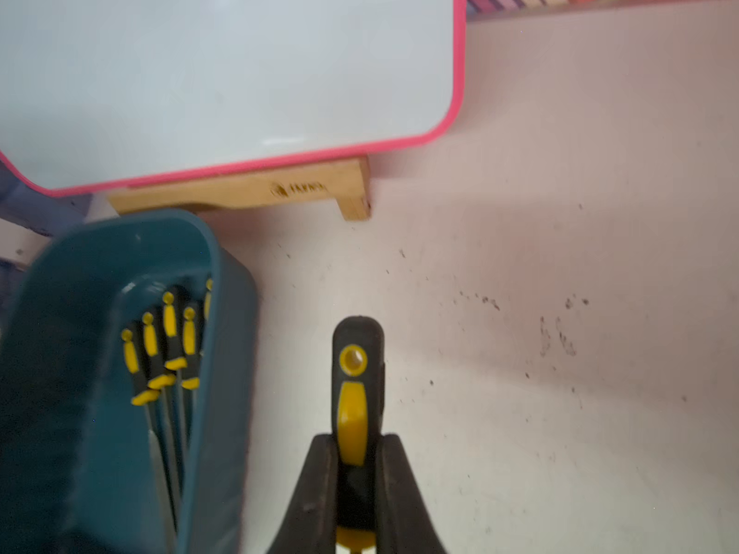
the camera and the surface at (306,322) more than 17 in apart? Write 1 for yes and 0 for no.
0
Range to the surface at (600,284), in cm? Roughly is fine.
20 cm
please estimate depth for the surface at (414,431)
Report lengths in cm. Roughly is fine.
19 cm
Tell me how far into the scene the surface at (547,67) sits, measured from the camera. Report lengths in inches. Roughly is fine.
10 in
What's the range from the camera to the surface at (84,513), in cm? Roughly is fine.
22 cm
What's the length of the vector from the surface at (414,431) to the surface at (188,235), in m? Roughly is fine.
0.20 m
